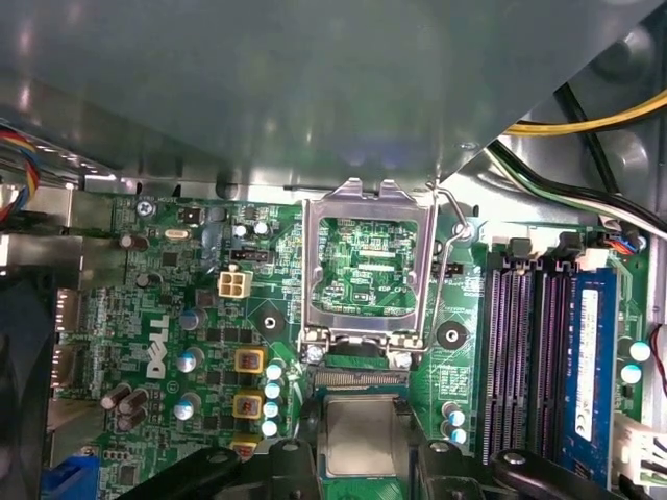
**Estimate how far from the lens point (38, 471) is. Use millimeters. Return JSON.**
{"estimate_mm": 121}

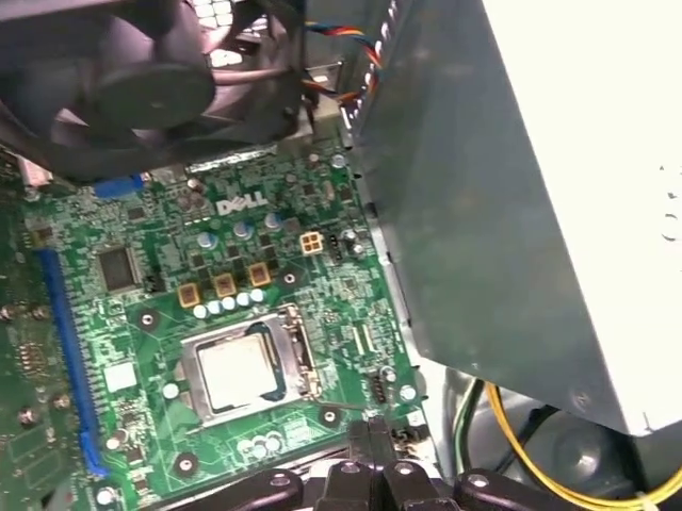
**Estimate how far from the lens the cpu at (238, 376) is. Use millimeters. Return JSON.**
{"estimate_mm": 212}

